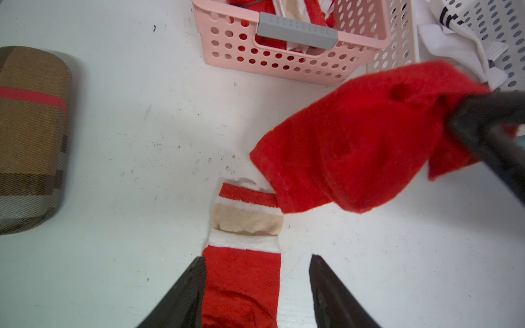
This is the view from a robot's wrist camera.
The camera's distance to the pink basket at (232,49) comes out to 21.1 cm.
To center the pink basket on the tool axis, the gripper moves 3.0 cm to the left and 10.0 cm up.
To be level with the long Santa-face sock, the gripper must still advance 6.4 cm.
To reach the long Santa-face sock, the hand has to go left.
